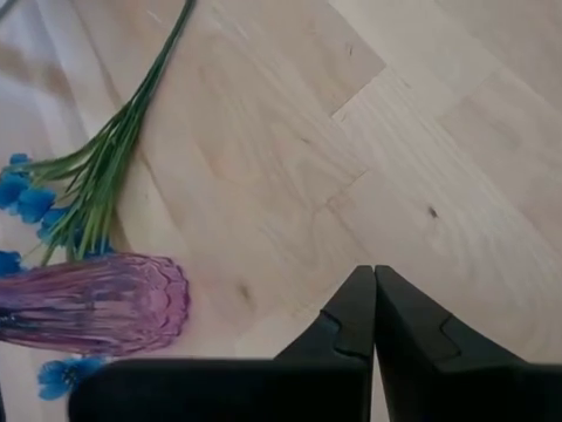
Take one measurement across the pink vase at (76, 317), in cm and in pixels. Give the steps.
Physical size ≈ 5.3 cm
Edge pixels: (76, 263), (76, 352)
Apparent size = 352 − 263 = 89 px
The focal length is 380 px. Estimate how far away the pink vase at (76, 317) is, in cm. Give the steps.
Distance from the camera = focal length × physical size / apparent size = 380 × 5.3 / 89 = 22.6 cm
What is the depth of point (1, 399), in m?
0.326
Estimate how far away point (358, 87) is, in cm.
24.4
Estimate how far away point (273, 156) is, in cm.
26.1
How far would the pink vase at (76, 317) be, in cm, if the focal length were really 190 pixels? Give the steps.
Distance from the camera = focal length × physical size / apparent size = 190 × 5.3 / 89 = 11.3 cm
